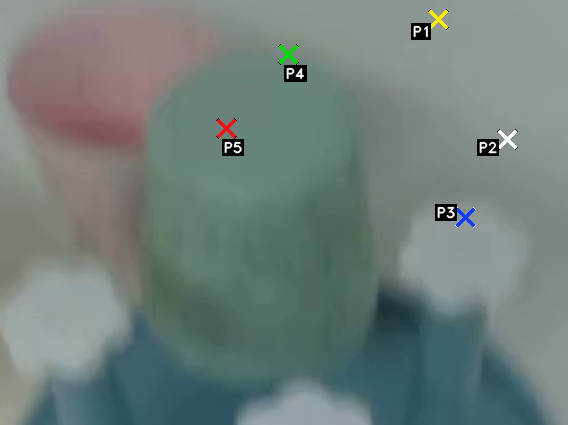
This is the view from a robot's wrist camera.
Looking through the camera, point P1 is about 583 millimetres away.
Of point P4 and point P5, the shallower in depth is point P5.
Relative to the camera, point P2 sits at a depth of 534 millimetres.
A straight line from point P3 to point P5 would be 69 millimetres long.
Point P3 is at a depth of 324 millimetres.
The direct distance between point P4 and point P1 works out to 72 millimetres.
